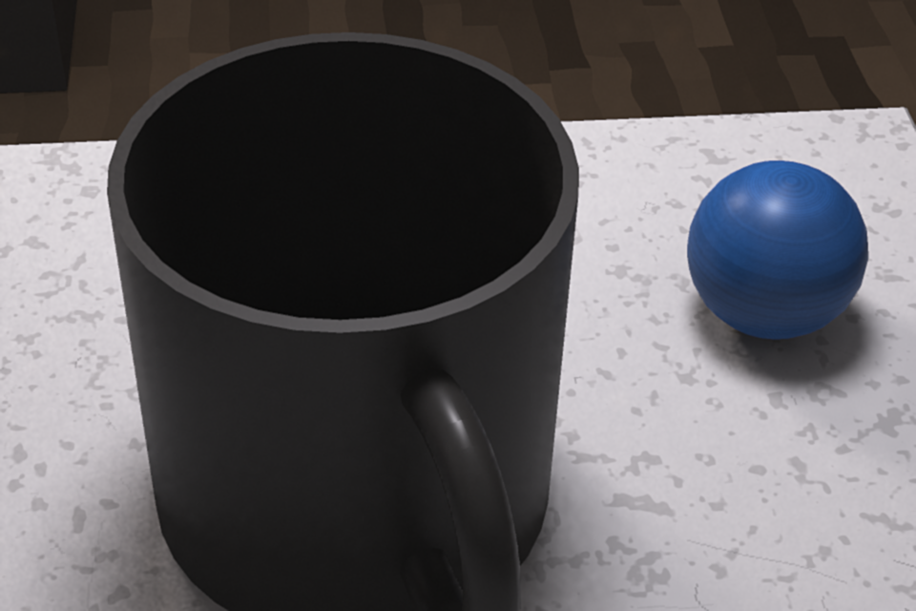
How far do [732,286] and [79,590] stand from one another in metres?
0.160

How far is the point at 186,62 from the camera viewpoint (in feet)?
6.378

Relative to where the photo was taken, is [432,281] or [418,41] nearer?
[418,41]

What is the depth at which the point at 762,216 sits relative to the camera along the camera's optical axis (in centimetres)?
37.9

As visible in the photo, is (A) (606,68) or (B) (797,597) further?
(A) (606,68)

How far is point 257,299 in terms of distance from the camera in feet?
1.243

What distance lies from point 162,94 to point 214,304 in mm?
61

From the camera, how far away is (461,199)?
35.8 centimetres

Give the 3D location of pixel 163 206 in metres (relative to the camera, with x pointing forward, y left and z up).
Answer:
(0.335, 0.059, 0.020)

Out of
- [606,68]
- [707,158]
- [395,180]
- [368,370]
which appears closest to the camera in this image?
[368,370]

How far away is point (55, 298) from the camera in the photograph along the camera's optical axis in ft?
1.346

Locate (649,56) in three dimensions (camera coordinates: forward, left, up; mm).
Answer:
(1977, -228, 296)

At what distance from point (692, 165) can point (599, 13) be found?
1621mm

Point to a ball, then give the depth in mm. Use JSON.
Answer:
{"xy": [778, 249], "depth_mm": 377}

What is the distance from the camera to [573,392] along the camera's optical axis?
15.42 inches

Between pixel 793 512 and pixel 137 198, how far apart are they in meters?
0.159

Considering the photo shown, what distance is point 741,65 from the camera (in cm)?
196.9

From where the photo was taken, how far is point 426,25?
6.601 ft
